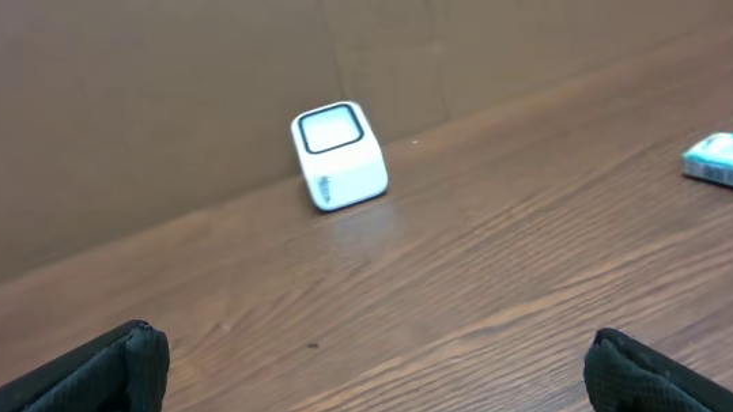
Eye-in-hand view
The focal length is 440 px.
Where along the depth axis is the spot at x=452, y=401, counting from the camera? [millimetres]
275 millimetres

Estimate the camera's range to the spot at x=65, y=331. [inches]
17.5 inches

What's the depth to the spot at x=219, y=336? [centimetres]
38.0 centimetres

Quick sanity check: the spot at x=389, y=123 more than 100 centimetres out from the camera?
No

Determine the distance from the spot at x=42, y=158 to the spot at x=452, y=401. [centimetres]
56.4 centimetres

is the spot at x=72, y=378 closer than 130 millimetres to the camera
Yes

